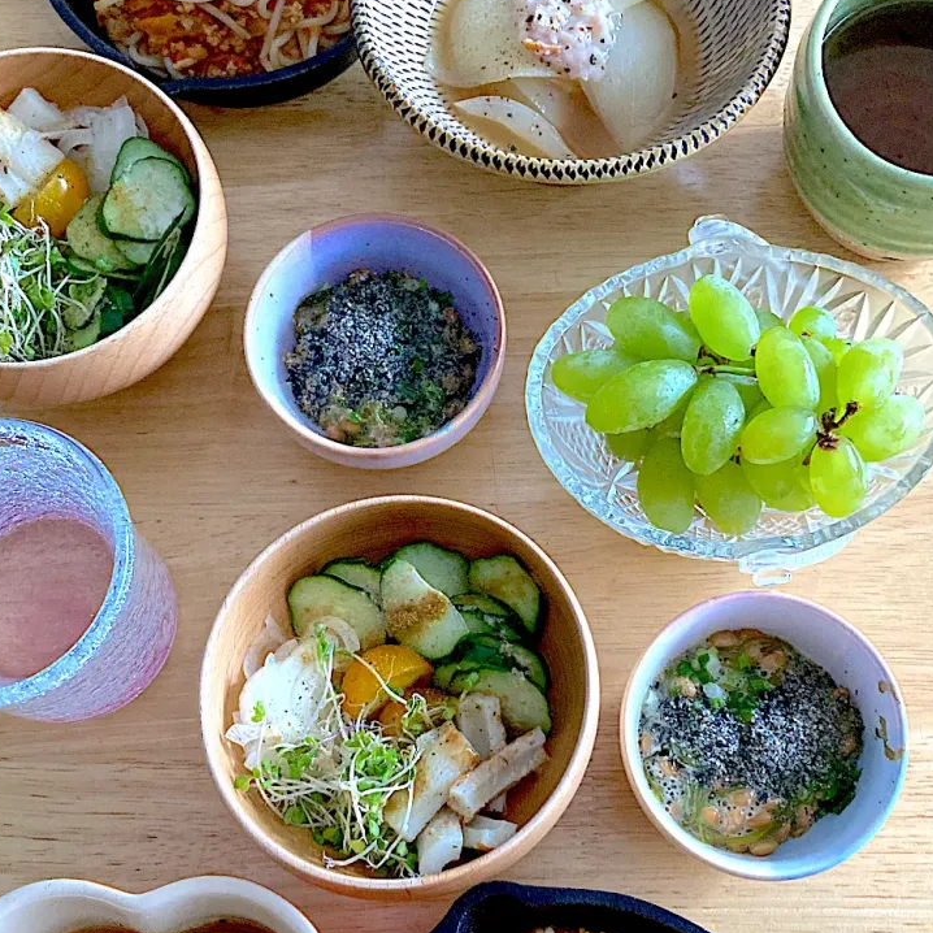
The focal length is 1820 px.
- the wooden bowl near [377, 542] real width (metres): 0.134
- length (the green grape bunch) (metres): 0.121
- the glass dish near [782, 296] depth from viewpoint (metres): 0.673
